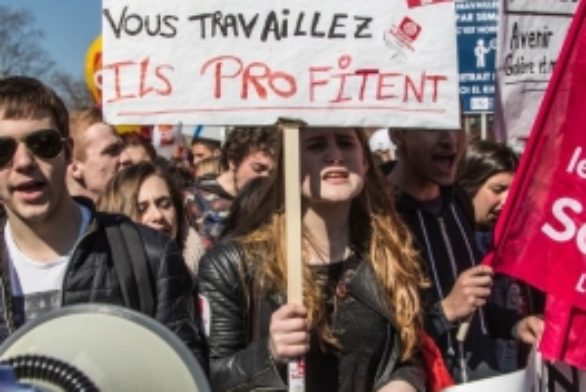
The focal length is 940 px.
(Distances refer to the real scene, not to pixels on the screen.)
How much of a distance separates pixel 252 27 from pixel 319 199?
0.58 m

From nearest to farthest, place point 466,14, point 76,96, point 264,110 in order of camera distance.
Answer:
point 264,110 → point 466,14 → point 76,96

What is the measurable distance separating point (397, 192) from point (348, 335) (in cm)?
113

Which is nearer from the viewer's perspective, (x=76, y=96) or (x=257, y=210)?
(x=257, y=210)

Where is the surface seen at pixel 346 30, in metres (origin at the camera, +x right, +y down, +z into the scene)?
(0.15, -0.48, 2.71)

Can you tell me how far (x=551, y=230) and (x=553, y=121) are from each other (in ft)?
1.03

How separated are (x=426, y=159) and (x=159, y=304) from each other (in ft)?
4.99

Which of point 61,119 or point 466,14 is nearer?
point 61,119

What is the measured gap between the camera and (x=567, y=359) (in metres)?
2.70

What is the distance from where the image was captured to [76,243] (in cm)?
262

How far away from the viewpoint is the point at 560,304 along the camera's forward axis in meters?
2.71

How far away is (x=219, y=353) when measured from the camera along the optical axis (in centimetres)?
275

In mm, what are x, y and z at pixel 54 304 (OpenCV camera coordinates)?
(-645, 293, 2572)

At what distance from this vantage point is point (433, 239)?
3.57 m

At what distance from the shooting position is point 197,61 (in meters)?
2.62

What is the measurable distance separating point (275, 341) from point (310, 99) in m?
0.71

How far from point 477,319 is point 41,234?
1.70 metres

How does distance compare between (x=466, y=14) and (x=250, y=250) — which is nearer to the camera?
(x=250, y=250)

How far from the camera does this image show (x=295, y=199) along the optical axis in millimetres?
2439

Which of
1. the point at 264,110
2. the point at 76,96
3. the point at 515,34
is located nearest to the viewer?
the point at 264,110

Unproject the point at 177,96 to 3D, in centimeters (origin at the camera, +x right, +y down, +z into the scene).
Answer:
(-32, -27, 262)

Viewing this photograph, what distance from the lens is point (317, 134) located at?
2.98 metres

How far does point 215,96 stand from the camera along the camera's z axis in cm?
263
